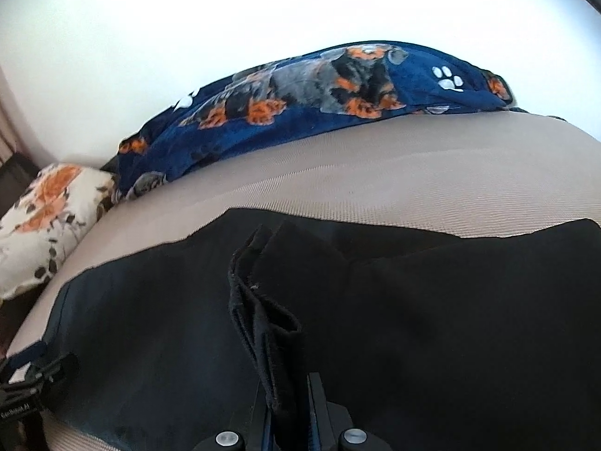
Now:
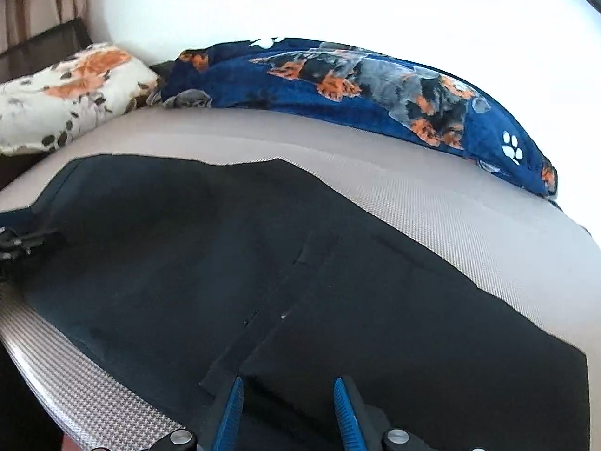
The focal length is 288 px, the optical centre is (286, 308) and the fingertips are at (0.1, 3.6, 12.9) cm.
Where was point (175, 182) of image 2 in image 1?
[152, 272]
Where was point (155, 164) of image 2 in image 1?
[131, 262]
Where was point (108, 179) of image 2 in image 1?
[98, 290]
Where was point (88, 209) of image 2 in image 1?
[89, 324]
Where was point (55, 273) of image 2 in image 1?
[79, 391]
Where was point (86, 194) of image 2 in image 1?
[83, 311]
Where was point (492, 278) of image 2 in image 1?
[479, 219]
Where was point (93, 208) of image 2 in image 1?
[93, 321]
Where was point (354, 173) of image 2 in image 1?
[306, 185]
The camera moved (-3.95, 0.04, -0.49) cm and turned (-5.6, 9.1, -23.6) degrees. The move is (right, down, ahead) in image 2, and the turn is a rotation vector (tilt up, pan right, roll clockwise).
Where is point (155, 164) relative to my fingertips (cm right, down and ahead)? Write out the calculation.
In image 1: (131, 262)
Lens distortion: large, but it has little effect on this depth
With the camera's turn undone = (131, 262) rotated by (5.6, -9.1, 23.6) degrees = (104, 150)
Shift in x = 104 - 155 = -51 px
Pixels from centre = 104 - 286 = -182 px
Depth = (focal length * move right - pixels from centre * move ahead) / shift = (288 * (-3.95) - (-182) * (-0.49)) / (-51) = (-1137.6 - 89.18) / (-51) = -1226.78 / (-51) = 24.1 cm
Right of the camera: about -13.2 cm
Down from the camera: about -14.5 cm
From the fingertips = (right, down, depth) - fingertips = (-13.2, -14.5, 24.1) - (0.1, 3.6, 12.9) = (-13.3, -18.1, 11.2) cm
If I closed now, would that point be between the fingertips? no
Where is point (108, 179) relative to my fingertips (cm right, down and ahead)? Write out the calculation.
In image 1: (98, 290)
Lens distortion: large, but it has little effect on this depth
With the camera's turn undone = (98, 290) rotated by (5.6, -9.1, 23.6) degrees = (54, 162)
Shift in x = 54 - 108 = -54 px
Pixels from centre = 54 - 286 = -232 px
Depth = (focal length * move right - pixels from centre * move ahead) / shift = (288 * (-3.95) - (-232) * (-0.49)) / (-54) = (-1137.6 - 113.68) / (-54) = -1251.28 / (-54) = 23.2 cm
Right of the camera: about -18.3 cm
Down from the camera: about -13.3 cm
From the fingertips = (right, down, depth) - fingertips = (-18.3, -13.3, 23.2) - (0.1, 3.6, 12.9) = (-18.4, -16.9, 10.3) cm
If I closed now, would that point be between the fingertips? no
